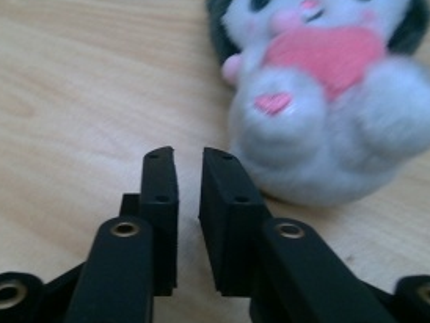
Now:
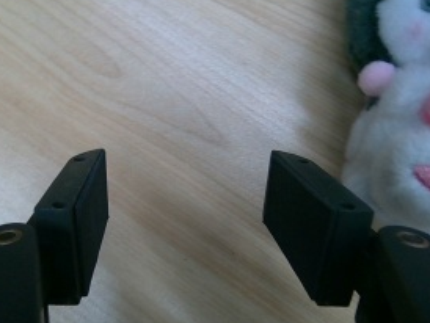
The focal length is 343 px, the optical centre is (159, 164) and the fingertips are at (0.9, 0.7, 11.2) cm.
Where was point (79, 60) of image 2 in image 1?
out of view
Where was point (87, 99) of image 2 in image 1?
[1, 136]
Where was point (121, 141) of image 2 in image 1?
[32, 167]
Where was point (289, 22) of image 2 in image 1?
[179, 62]
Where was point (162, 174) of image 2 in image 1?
[71, 190]
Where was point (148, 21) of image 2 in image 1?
[60, 73]
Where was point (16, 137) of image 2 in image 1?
out of view
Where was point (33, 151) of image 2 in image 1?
out of view
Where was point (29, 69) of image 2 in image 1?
out of view
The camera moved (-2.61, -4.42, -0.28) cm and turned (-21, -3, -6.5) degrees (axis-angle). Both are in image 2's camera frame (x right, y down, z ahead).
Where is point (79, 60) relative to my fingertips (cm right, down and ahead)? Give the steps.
Same point in image 1: out of view, so can't triangulate
Depth: about 13.7 cm
Right of the camera = (x - centre x) * depth / focal length = (79 - 159) * 13.7 / 343 = -3.2 cm
Down from the camera = (y - centre y) * depth / focal length = (60 - 164) * 13.7 / 343 = -4.2 cm
From the fingertips = (right, down, depth) - fingertips = (-3.2, -4.2, 13.7) - (0.9, 0.7, 11.2) = (-4.1, -4.9, 2.5) cm
Would the fingertips close on that exact spot? no
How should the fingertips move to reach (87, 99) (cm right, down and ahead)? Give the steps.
Same point in image 1: (1, 136)
Lens distortion: small
Corrected for the turn = (1, 136) rotated by (21, 3, 6.5) degrees = (18, -18)
Parallax in y = -18 - 99 = -117 px
Pixels from centre = -18 - 164 = -182 px
Depth = (focal length * move down - pixels from centre * move ahead) / parallax = (343 * (-4.42) - (-182) * (-0.28)) / (-117) = (-1516.06 - 50.96) / (-117) = -1567.02 / (-117) = 13.4 cm
Right of the camera = (x - centre x) * depth / focal length = (87 - 159) * 13.4 / 343 = -2.8 cm
Down from the camera = (y - centre y) * depth / focal length = (99 - 164) * 13.4 / 343 = -2.5 cm
From the fingertips = (right, down, depth) - fingertips = (-2.8, -2.5, 13.4) - (0.9, 0.7, 11.2) = (-3.7, -3.2, 2.2) cm
Would the fingertips close on that exact spot? no
